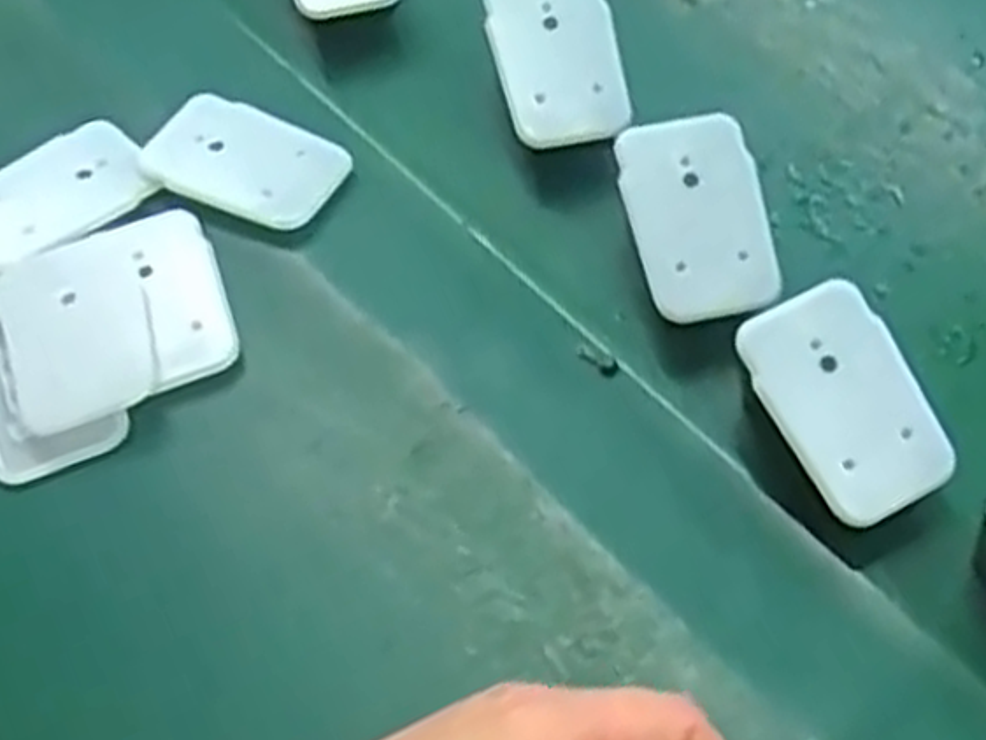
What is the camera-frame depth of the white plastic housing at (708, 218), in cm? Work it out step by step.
Edge pixels: (674, 120), (720, 317)
Actual size parallel to the image plane ~ 6.7 cm
Size in pixels = sqrt((720 - 674)**2 + (317 - 120)**2) = 202 px
Focal length ~ 1260 px
Depth = focal length * actual size / size in pixels = 1260 * 6.7 / 202 = 41.8 cm
